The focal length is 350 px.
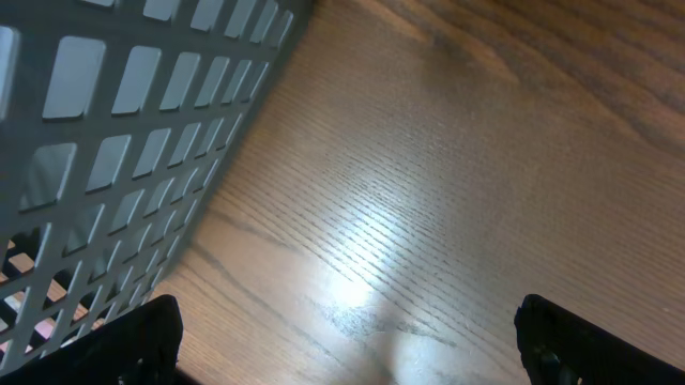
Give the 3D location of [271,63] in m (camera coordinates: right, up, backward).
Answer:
(-0.048, 0.082, -0.219)

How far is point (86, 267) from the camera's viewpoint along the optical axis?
0.561 feet

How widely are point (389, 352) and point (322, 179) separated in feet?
0.494

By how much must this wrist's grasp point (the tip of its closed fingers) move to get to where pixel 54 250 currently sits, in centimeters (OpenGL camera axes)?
(-11.7, 1.1, -4.3)

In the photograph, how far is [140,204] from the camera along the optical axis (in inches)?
7.10

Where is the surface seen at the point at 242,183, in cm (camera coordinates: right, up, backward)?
(-8.5, 0.9, -28.5)

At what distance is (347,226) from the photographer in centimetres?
26.6

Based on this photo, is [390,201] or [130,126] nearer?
[130,126]

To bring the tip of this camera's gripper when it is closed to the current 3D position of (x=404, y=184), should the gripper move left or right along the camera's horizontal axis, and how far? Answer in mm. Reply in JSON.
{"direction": "right", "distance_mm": 41}

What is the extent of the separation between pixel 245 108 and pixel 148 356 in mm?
178

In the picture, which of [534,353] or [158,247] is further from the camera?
[158,247]

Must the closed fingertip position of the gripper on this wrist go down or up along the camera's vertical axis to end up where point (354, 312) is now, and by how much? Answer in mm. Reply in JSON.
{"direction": "down", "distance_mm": 63}

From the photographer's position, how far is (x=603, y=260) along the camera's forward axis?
220 mm

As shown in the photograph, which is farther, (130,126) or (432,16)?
(432,16)

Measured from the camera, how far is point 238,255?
30.3 centimetres

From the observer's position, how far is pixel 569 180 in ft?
0.704

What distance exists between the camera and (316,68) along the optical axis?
0.245m

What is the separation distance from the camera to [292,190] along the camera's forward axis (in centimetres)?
27.3

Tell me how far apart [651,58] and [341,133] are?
0.184 meters

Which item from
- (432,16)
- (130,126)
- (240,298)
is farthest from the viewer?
(240,298)

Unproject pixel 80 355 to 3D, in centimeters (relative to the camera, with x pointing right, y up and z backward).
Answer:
(-5.1, -3.1, -6.6)

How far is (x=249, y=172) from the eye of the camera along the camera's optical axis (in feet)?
0.919

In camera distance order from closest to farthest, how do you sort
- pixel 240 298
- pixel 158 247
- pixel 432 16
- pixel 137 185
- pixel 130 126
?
pixel 130 126 < pixel 137 185 < pixel 432 16 < pixel 158 247 < pixel 240 298

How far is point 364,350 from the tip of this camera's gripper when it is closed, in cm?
21.6

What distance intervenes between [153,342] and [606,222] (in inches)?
9.71

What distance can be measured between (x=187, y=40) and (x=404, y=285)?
0.695ft

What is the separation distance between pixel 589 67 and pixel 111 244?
0.924ft
